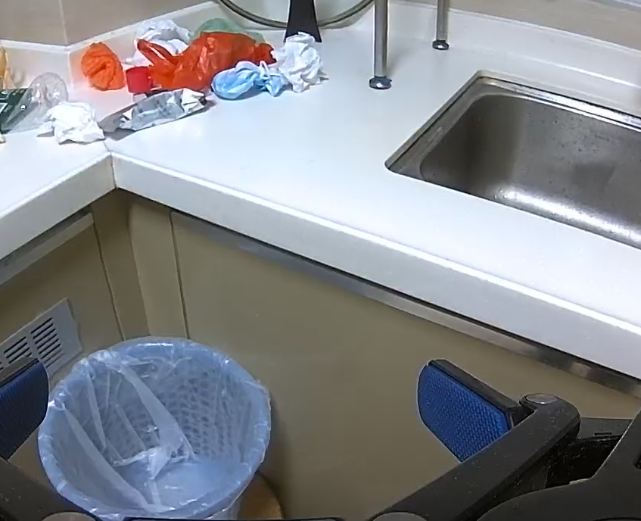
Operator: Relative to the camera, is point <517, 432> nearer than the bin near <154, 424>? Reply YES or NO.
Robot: YES
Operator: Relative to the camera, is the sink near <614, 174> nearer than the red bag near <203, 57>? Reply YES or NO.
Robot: NO
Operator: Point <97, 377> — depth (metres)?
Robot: It's roughly 0.599 m from the lens.
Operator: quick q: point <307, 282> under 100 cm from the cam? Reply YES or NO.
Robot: YES
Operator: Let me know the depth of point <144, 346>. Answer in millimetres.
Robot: 628 mm.
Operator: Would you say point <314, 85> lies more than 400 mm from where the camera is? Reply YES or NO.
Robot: YES
